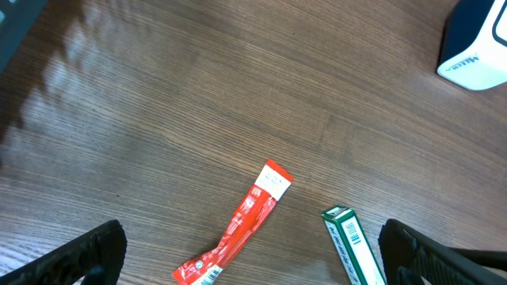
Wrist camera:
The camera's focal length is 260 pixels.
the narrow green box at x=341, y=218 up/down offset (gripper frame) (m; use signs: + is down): +0.107
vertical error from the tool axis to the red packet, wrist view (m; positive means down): +0.141
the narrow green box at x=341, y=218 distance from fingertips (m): 0.187
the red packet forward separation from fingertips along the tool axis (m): 0.090
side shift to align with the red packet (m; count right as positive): -0.051
